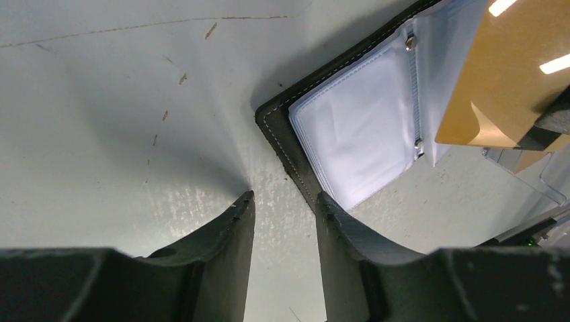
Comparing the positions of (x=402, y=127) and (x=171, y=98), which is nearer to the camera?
(x=171, y=98)

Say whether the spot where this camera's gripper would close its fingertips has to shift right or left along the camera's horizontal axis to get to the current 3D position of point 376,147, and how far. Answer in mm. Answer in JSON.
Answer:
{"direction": "right", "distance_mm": 52}

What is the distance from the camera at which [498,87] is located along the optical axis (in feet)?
0.367

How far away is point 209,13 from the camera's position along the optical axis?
0.095 meters

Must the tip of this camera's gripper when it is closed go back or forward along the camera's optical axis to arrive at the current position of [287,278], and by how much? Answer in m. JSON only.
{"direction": "forward", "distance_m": 0.075}

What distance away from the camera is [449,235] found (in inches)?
13.09

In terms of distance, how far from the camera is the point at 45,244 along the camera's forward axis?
117mm

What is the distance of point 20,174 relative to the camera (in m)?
0.098

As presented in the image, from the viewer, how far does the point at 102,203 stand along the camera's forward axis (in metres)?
0.118

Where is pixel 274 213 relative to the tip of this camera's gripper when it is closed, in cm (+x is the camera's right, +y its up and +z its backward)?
(-0.6, -1.2, -2.0)

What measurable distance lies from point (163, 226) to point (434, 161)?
7.20 inches

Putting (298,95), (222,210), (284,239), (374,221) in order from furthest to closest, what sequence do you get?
(374,221)
(284,239)
(222,210)
(298,95)

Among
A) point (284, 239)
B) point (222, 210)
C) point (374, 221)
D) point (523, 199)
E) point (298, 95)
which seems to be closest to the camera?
point (298, 95)

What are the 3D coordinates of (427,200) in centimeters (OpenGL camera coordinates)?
(12.2, -3.4, -25.0)

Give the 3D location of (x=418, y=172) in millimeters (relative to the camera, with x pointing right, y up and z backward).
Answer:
(98, -8, -216)

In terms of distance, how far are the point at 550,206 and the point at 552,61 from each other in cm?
51.5

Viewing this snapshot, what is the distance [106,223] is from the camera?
124mm

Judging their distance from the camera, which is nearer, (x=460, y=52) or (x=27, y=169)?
(x=27, y=169)

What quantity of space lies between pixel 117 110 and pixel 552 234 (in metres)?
0.796

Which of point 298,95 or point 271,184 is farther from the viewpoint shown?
point 271,184

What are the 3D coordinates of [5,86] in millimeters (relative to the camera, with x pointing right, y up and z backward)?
(-81, 22, -83)

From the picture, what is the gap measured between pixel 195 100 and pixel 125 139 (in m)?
0.030

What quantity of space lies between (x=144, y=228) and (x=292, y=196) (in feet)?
0.256

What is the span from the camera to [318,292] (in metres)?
0.264

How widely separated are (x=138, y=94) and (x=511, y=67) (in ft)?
0.439

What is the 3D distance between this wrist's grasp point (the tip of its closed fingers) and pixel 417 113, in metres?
0.095

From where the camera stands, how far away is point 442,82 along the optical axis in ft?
0.536
